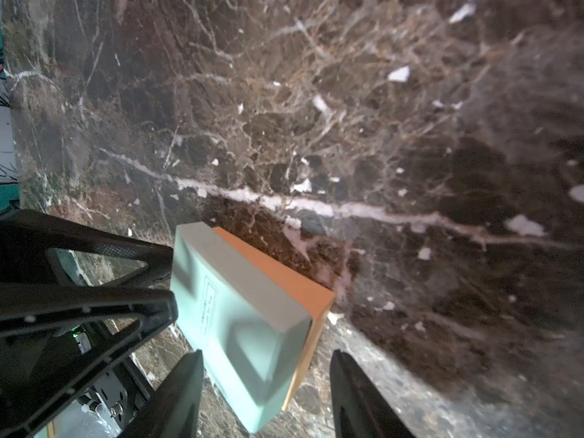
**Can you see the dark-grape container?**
No.

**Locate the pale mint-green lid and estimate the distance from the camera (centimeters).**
233,322, 10 cm

